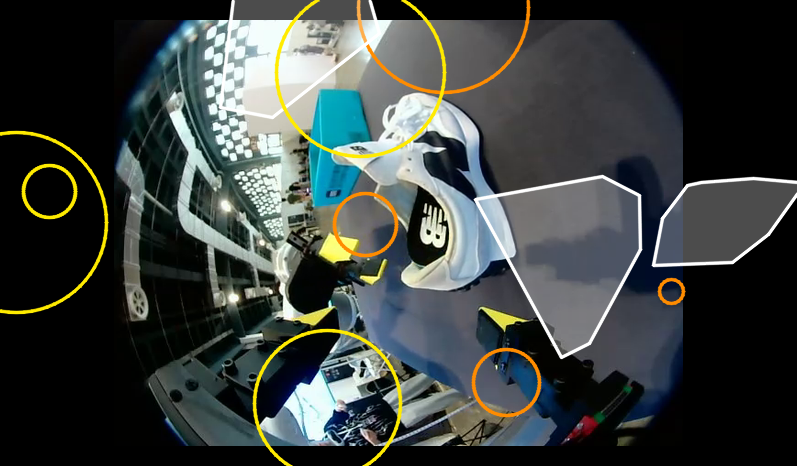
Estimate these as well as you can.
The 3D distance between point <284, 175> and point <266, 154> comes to 109.0 cm.
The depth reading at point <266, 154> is 514.6 cm.
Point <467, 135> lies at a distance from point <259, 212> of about 793.4 cm.
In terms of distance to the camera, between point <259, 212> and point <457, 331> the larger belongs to point <259, 212>.
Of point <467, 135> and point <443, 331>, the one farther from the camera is point <443, 331>.
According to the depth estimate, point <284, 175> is 592.5 cm from the camera.
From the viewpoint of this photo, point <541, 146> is 14.2 cm away.
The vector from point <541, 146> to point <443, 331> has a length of 34.6 cm.
